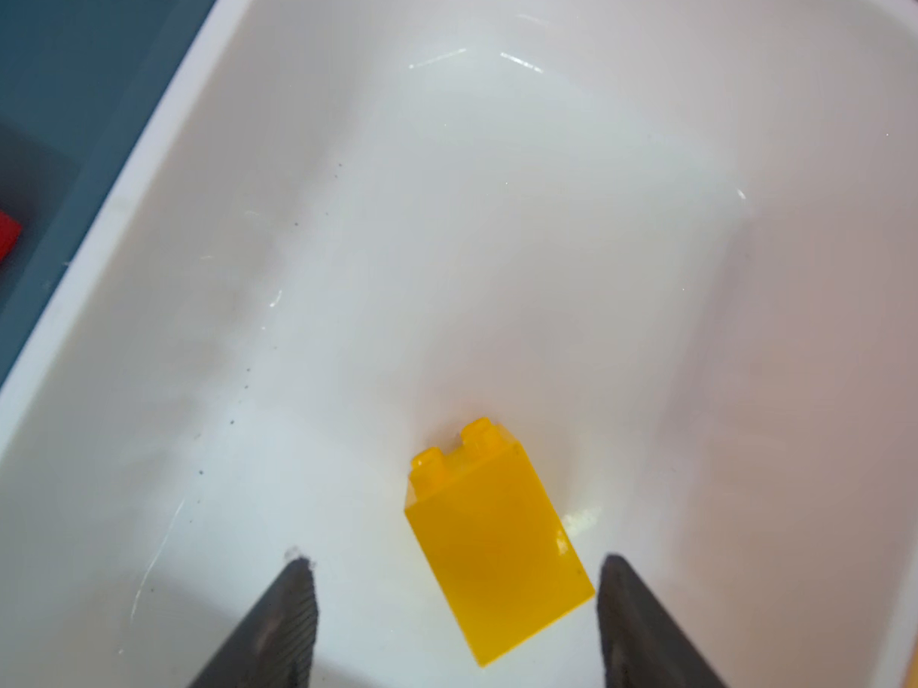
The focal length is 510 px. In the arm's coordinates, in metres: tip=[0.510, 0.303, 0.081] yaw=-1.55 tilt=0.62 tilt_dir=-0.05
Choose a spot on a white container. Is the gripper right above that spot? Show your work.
White container: pixel (899, 91)
Where the gripper would land: (442, 544)
Offset right in the picture ~ 0.099 m
Offset up in the picture ~ 0.094 m
Picture right, in the arm's axes = (cos(yaw), sin(yaw)) = (cos(-1.55), sin(-1.55)) = (0.021, -1.000)
Picture up, in the arm's axes = (-sin(yaw), cos(yaw)) = (1.000, 0.021)
Move = offset right * picture right + offset up * picture up = 0.099 * (0.021, -1.000) + 0.094 * (1.000, 0.021) = (0.096, -0.097) m
Target = tip + move = (0.510, 0.303) + (0.096, -0.097) = (0.606, 0.206) m
Distance to move = sqrt(0.096**2 + (-0.097)**2) = 0.136 m
Lined up (within 0.02 m)? 0.136 >= 0.02, so no
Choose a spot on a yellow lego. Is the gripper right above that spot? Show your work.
Yellow lego: pixel (496, 537)
Where the gripper would land: (442, 544)
Offset right in the picture ~ 0.013 m
Offset up in the picture ~ 0.002 m
Picture right, in the arm's axes = (cos(yaw), sin(yaw)) = (cos(-1.55), sin(-1.55)) = (0.021, -1.000)
Picture up, in the arm's axes = (-sin(yaw), cos(yaw)) = (1.000, 0.021)
Move = offset right * picture right + offset up * picture up = 0.013 * (0.021, -1.000) + 0.002 * (1.000, 0.021) = (0.002, -0.013) m
Target = tip + move = (0.510, 0.303) + (0.002, -0.013) = (0.512, 0.290) m
Distance to move = sqrt(0.002**2 + (-0.013)**2) = 0.013 m
Lined up (within 0.02 m)? 0.013 < 0.02, so yes
